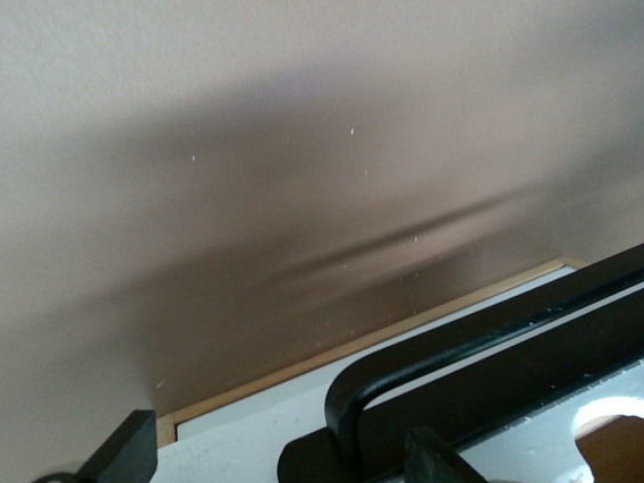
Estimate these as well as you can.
**Question:** Not the pixel distance, the real one: how far is point (x=534, y=246) from point (x=225, y=102), in inches?
**Answer:** The distance from point (x=534, y=246) to point (x=225, y=102) is 10.6in.

**Question:** Give me the depth of point (x=518, y=396). In inches, please.
**Answer:** From the lens, point (x=518, y=396) is about 7.9in away.

**Question:** Is point (x=365, y=277) nearer to the camera than point (x=26, y=121), or the other way round?
**Answer:** Measured from the camera, the closer of point (x=26, y=121) and point (x=365, y=277) is point (x=26, y=121).

**Question:** Need depth of point (x=481, y=245) from the camera. In inches, please.
**Answer:** From the viewpoint of this photo, point (x=481, y=245) is 13.4in away.

**Question:** Point (x=442, y=386) — depth, in inches?
**Answer:** From where the picture was taken, point (x=442, y=386) is about 8.2in away.

**Question:** I want to know how far point (x=534, y=246) is from the camera. In inches, please.
**Answer:** The estimated depth of point (x=534, y=246) from the camera is 14.2in.

**Question:** Is point (x=225, y=102) out past 6.7in from the camera? Reply YES or NO.
**Answer:** YES

